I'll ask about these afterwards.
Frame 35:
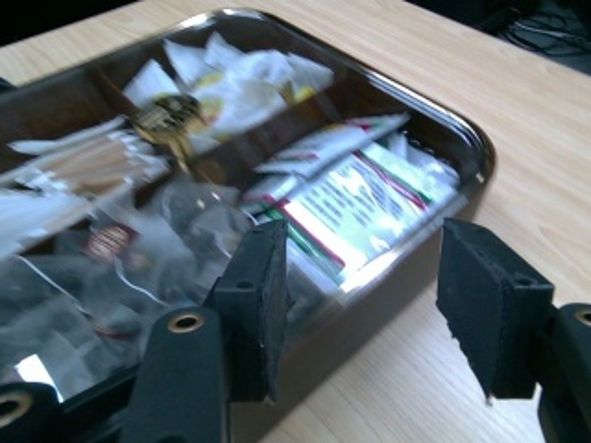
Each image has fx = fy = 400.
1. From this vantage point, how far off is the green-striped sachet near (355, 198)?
It's 199 mm away.
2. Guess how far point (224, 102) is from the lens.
Around 263 mm.
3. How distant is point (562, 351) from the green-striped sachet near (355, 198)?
approx 142 mm
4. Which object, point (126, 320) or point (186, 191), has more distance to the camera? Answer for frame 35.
I'd go with point (186, 191).
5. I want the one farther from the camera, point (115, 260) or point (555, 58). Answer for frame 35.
I'd go with point (555, 58).
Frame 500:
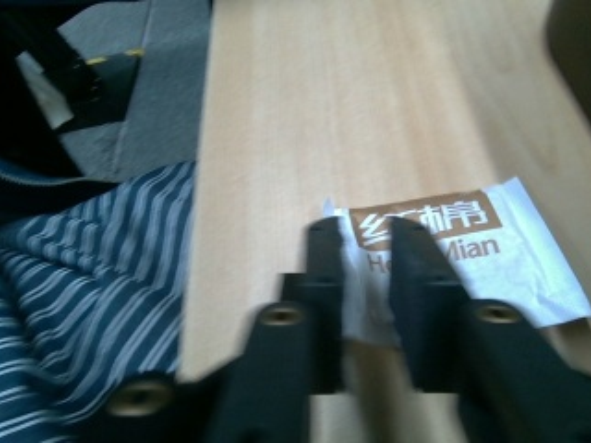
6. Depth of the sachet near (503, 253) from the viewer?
Estimated at 112 mm.
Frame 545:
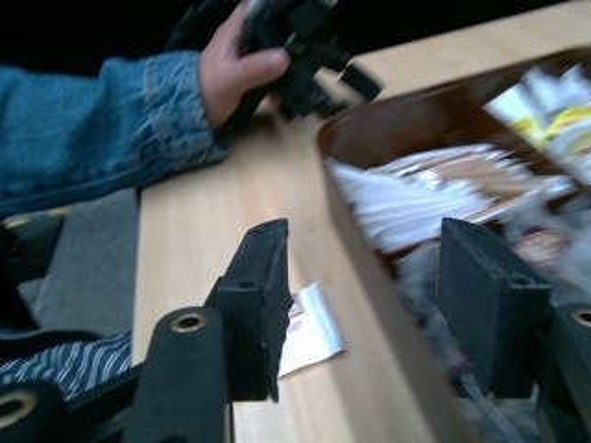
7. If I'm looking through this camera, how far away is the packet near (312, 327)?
229 mm or so.
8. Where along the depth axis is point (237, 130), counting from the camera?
It's roughly 403 mm from the lens.
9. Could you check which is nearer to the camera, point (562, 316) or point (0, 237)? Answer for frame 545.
Point (562, 316).
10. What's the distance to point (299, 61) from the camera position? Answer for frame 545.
Maybe 316 mm.
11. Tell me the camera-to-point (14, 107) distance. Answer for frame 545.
315 mm.
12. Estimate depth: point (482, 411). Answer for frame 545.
Estimated at 141 mm.
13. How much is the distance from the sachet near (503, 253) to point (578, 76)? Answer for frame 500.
roughly 77 mm
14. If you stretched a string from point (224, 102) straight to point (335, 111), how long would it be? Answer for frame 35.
Estimated: 75 mm.
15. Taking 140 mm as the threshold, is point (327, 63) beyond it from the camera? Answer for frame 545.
Yes
